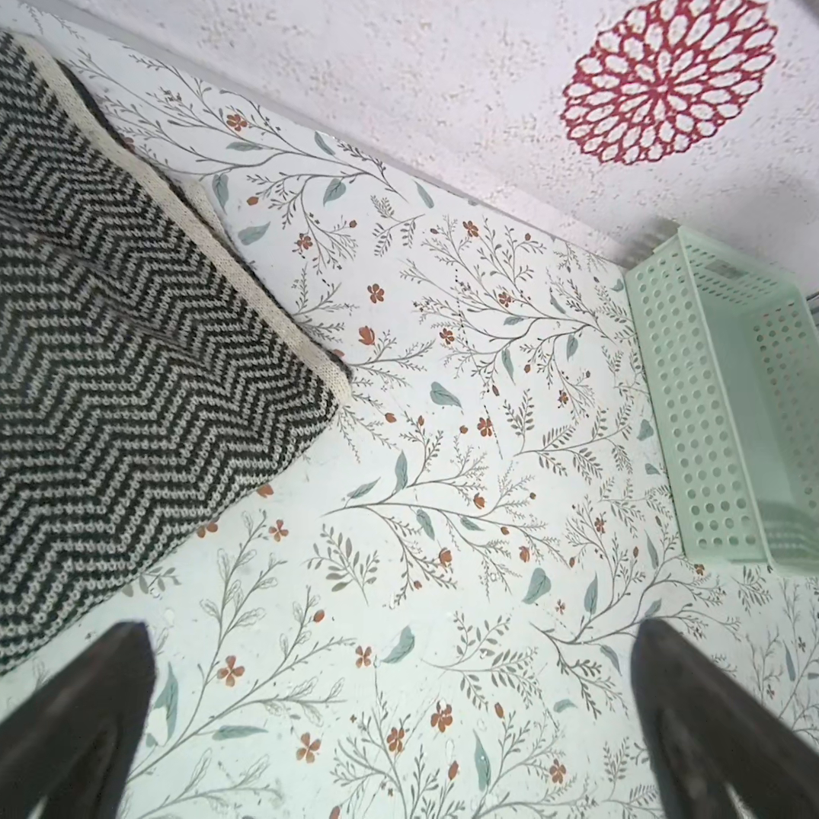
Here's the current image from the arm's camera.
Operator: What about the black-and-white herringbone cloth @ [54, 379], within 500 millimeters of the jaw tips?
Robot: yes
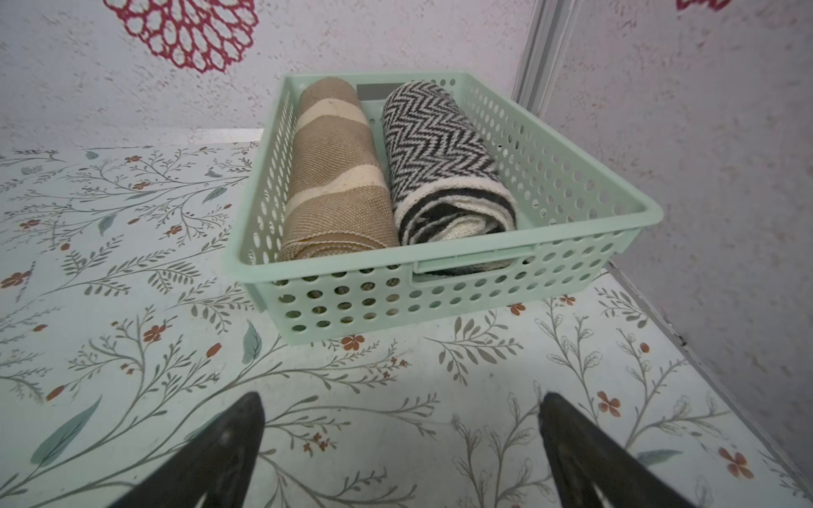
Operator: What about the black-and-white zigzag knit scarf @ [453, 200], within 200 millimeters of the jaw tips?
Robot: yes
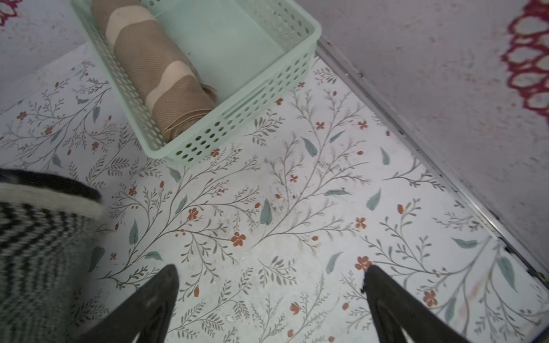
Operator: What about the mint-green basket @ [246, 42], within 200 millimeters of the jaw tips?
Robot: no
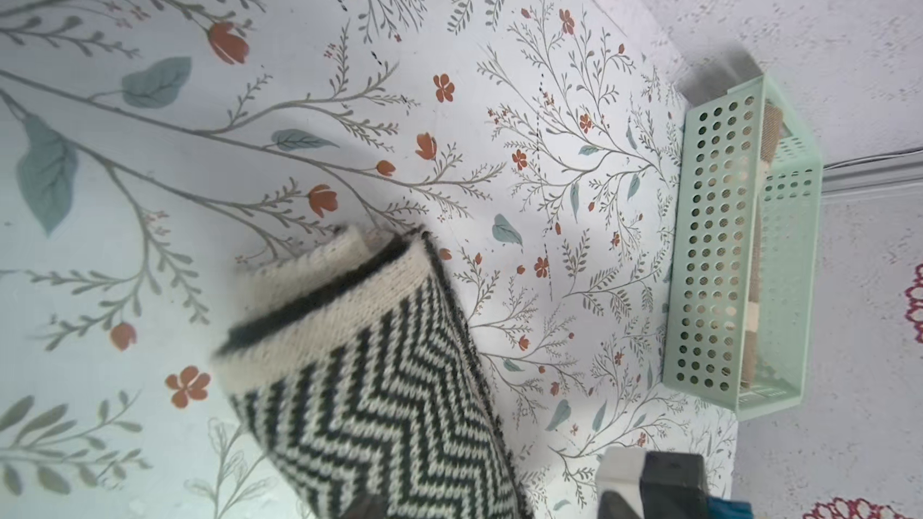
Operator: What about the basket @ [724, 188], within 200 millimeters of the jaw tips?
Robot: no
